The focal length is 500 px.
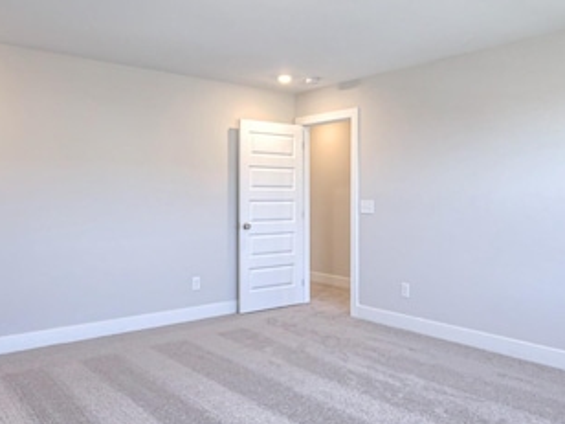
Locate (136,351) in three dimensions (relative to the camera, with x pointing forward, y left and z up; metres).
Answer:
(4.19, 1.16, -1.13)

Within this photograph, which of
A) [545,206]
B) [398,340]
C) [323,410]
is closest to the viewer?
[323,410]

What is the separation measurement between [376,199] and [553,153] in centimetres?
181

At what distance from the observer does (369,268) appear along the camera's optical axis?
514 centimetres

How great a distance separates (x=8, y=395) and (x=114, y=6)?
2.55 m

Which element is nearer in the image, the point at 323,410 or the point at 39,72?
the point at 323,410

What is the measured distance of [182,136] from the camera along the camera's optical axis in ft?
16.9

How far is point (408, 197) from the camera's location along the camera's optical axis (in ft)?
15.6

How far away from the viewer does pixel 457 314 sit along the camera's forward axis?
433 cm

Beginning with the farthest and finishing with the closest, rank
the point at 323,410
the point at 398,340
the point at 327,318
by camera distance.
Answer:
the point at 327,318, the point at 398,340, the point at 323,410

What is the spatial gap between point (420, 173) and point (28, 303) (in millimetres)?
3601

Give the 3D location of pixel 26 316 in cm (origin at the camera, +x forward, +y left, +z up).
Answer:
(435, 210, -86)

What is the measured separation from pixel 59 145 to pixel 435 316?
3.65 meters

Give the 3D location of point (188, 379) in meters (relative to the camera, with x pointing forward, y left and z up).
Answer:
(3.53, 0.63, -1.14)

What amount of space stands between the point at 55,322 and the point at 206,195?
1814 millimetres

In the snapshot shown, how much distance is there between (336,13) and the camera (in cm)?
329

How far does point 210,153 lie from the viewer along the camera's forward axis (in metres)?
5.33

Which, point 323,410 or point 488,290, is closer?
point 323,410

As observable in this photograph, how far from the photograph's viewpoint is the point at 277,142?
5602 mm

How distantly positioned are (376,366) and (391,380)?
31 centimetres

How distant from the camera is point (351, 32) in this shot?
366 centimetres

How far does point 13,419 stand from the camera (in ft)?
9.69

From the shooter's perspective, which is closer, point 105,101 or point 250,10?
point 250,10
